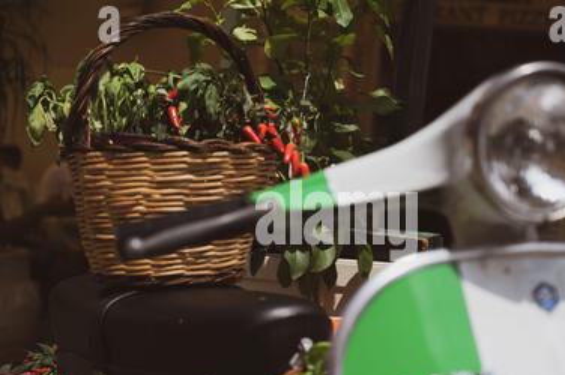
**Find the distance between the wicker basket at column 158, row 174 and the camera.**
5.6 feet

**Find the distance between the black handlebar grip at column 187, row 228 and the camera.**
4.1 feet

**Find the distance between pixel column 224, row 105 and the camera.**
5.9 feet

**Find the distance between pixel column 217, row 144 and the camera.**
5.7 feet

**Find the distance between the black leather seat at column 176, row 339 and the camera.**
5.2 feet

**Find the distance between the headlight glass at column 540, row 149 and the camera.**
4.1 feet

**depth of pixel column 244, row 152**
5.8 feet

